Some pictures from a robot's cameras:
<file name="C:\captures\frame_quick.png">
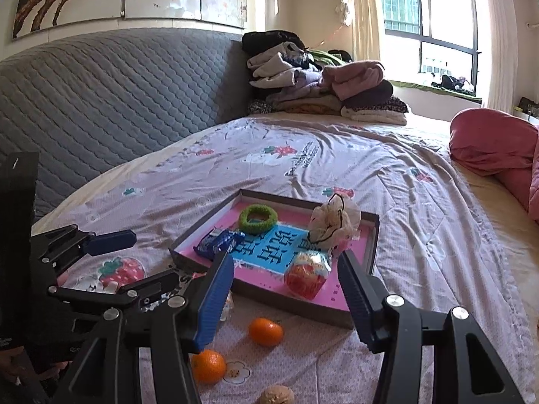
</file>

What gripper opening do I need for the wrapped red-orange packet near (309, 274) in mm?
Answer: Roughly 50 millimetres
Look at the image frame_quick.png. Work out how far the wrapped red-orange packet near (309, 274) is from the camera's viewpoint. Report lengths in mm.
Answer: Roughly 274 millimetres
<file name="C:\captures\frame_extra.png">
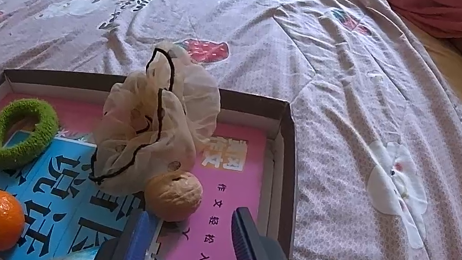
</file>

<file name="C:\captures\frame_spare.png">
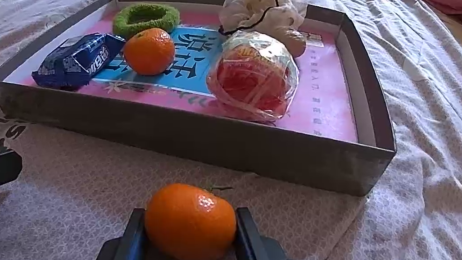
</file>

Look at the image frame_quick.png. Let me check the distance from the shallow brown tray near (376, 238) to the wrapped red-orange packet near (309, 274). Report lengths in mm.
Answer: Roughly 158 millimetres
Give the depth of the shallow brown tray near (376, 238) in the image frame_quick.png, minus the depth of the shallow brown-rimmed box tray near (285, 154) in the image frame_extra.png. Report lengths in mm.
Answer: 188 millimetres
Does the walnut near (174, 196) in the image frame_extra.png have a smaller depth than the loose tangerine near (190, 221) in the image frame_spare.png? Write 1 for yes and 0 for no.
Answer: 0
